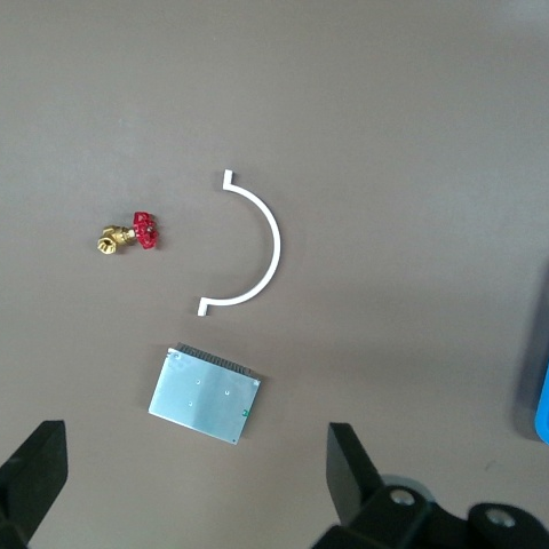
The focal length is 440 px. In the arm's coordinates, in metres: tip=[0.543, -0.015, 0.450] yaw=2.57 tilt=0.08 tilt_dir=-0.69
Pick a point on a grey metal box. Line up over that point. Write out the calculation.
Grey metal box: pixel (204, 396)
Spot straight below the gripper: (242, 300)
Error right in the image ≈ -0.054 m
Error up in the image ≈ -0.129 m
Image right, in the arm's axes = (cos(yaw), sin(yaw)) = (cos(2.57), sin(2.57)) = (-0.841, 0.541)
Image up, in the arm's axes = (-sin(yaw), cos(yaw)) = (-0.541, -0.841)
Move = error right × image right + error up × image up = -0.054 × (-0.841, 0.541) + (-0.129) × (-0.541, -0.841) = (0.115, 0.079) m
Target = tip + move = (0.543, -0.015) + (0.115, 0.079) = (0.658, 0.064) m
Length of the move = √(0.115² + 0.079²) = 0.140 m
Lined up before moving (within 0.02 m)? 0.140 ≥ 0.02, so no
